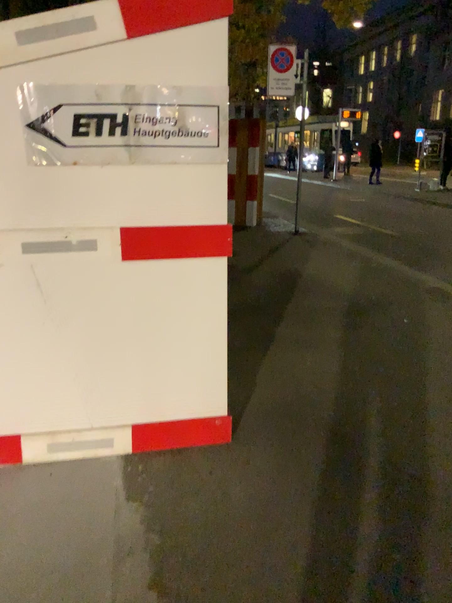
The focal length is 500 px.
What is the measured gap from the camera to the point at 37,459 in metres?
2.33

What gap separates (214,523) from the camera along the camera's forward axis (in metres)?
1.96

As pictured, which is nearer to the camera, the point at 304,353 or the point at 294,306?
the point at 304,353

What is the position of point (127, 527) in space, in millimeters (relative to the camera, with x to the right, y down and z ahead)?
(-381, 905, 1936)

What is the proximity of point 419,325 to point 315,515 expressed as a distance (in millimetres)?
2677

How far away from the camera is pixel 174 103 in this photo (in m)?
2.03

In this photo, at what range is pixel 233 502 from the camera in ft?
6.86

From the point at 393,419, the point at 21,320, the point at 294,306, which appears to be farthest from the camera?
the point at 294,306

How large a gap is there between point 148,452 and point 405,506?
1181 millimetres

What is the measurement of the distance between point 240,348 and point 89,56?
90.2 inches

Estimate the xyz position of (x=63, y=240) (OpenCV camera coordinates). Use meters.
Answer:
(-0.68, -0.23, 2.10)

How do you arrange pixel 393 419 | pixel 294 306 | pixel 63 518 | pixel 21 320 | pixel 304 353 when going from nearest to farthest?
1. pixel 63 518
2. pixel 21 320
3. pixel 393 419
4. pixel 304 353
5. pixel 294 306

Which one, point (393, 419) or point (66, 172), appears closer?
point (66, 172)

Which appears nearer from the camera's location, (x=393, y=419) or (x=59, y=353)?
(x=59, y=353)

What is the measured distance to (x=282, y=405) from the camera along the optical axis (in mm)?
2908

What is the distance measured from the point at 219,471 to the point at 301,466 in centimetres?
39

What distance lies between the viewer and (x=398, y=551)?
185cm

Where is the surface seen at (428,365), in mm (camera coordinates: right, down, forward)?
(1432, 494, 3506)

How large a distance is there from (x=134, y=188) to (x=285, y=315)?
8.34 feet

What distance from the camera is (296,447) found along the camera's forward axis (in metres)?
2.49

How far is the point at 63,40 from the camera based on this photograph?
6.20 ft

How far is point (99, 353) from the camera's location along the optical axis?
2.27 meters

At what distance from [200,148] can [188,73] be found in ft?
0.98
